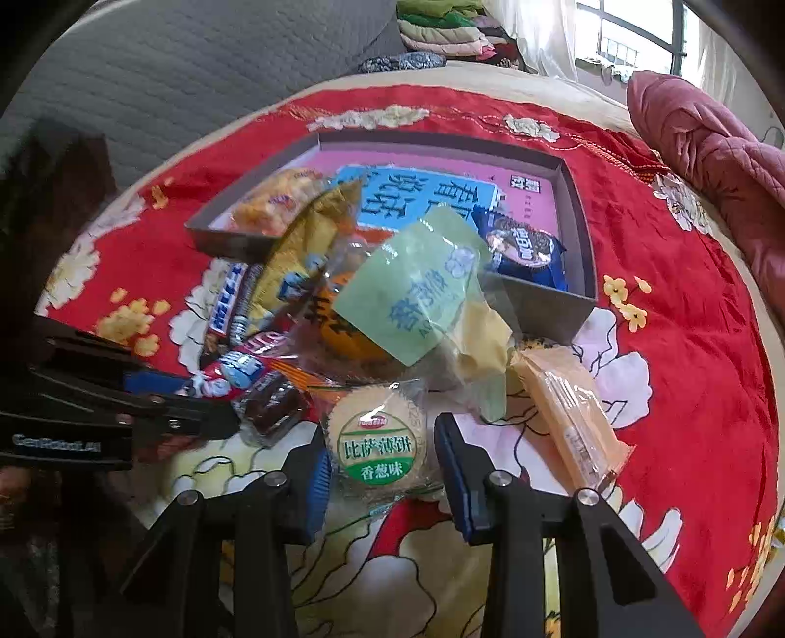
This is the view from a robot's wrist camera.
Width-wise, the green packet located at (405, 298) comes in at 4 cm.
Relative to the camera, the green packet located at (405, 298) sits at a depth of 11 cm.
